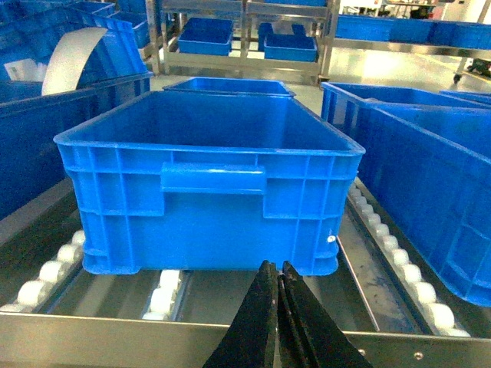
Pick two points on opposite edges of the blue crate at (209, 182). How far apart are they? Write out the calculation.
True size ≈ 29.0 cm
Opposite edges: (73, 182), (350, 183)
Apparent size = √((350 - 73)² + (183 - 182)²) = 277 px
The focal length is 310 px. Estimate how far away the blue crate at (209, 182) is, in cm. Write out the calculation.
Distance from the camera = focal length · true size / apparent size = 310 · 29.0 / 277 = 32.5 cm
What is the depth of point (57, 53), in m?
0.635
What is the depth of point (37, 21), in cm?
66.5
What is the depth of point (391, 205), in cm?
54.4
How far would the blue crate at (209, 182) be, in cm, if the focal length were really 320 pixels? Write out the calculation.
Distance from the camera = focal length · true size / apparent size = 320 · 29.0 / 277 = 33.5 cm
